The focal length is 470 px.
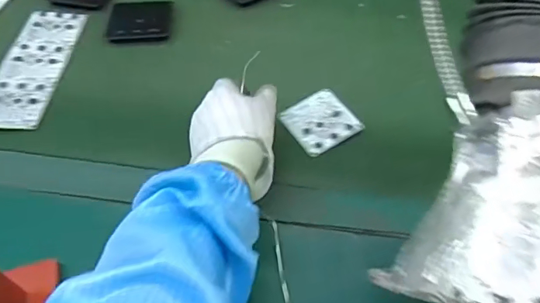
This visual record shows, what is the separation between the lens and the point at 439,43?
247 mm

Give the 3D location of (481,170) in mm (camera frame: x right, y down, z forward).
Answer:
(122, 11, 259)

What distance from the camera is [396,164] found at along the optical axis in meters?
0.488

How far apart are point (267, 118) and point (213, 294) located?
0.587ft

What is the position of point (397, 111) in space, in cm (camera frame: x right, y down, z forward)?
(13.8, -4.2, 48.8)

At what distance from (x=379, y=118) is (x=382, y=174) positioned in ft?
0.202

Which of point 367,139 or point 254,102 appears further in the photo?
point 367,139

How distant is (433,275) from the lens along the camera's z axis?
24.3cm

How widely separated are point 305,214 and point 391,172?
10.6 cm

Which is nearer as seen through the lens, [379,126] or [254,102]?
[254,102]

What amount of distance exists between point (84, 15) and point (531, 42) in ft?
1.965

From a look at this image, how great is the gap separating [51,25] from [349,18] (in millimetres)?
400

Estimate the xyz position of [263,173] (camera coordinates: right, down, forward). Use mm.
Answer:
(-5, 19, 411)

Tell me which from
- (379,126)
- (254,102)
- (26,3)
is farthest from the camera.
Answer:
(26,3)

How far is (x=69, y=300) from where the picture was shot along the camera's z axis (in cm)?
28.2

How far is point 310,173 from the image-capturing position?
528 mm

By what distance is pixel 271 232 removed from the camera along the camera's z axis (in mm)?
418

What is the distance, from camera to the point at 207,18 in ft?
2.134

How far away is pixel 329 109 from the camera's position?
52.4cm

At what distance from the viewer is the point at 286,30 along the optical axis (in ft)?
2.022

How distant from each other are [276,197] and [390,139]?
14.2 centimetres

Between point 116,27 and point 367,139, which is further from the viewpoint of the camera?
point 116,27

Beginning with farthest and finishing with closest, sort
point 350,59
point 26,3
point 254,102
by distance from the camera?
point 26,3
point 350,59
point 254,102
